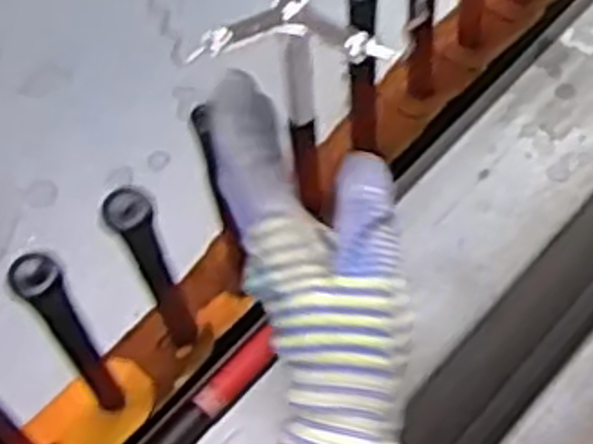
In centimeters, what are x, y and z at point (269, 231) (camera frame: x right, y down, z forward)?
(-1.1, 0.4, 42.0)

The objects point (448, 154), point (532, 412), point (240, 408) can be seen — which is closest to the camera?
point (240, 408)

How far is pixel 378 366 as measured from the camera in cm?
41.4

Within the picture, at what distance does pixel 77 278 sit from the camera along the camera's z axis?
0.65m

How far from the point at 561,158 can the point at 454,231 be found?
8.9 cm

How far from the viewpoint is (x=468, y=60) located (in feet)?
2.18

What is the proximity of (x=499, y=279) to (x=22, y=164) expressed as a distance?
0.31 metres

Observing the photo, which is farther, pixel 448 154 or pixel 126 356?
pixel 448 154

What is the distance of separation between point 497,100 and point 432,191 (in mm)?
85

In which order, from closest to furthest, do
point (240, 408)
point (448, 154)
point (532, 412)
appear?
1. point (240, 408)
2. point (448, 154)
3. point (532, 412)

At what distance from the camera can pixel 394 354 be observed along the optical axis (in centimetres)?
41.3

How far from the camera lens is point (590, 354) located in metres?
0.76

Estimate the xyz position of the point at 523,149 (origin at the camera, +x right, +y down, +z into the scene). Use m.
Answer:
(0.145, -0.047, 0.645)

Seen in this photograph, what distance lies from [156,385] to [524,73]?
31.7 centimetres

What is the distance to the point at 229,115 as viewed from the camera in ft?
1.43

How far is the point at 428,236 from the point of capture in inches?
24.04

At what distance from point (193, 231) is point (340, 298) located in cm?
27.6

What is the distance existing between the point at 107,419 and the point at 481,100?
1.022 ft

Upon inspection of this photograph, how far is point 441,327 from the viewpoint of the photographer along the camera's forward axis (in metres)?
0.58

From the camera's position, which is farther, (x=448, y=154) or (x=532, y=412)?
(x=532, y=412)

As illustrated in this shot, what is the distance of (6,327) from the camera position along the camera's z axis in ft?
2.03

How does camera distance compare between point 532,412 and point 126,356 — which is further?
point 532,412

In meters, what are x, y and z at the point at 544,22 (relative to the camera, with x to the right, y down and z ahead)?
(0.166, -0.133, 0.679)
